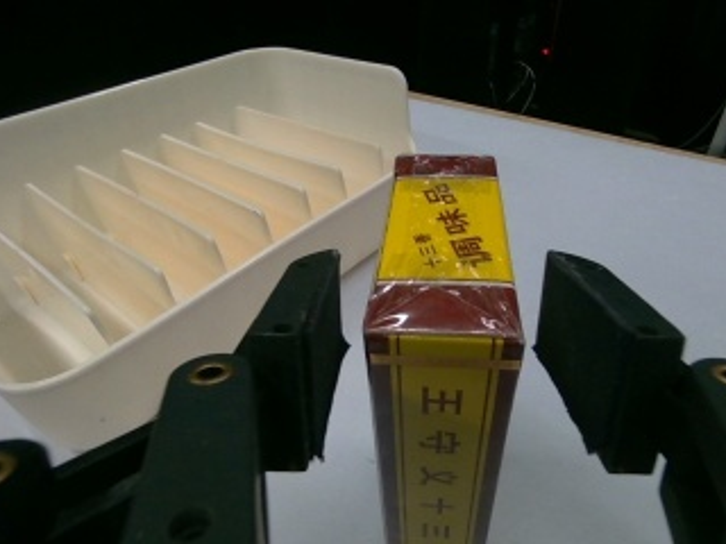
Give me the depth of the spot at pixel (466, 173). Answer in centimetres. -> about 9.4 cm
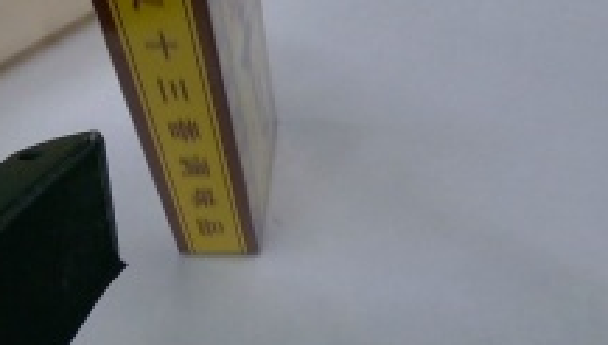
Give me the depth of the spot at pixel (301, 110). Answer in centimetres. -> about 22.1 cm
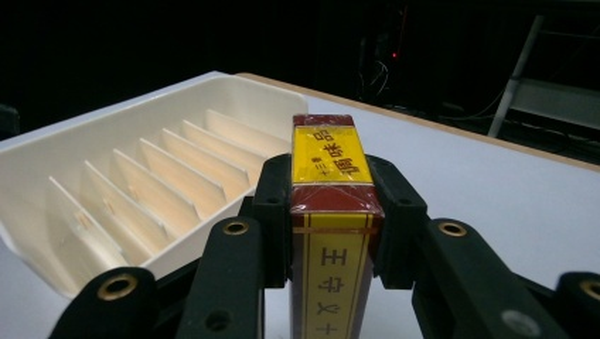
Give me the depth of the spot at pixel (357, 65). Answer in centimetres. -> about 160.3 cm
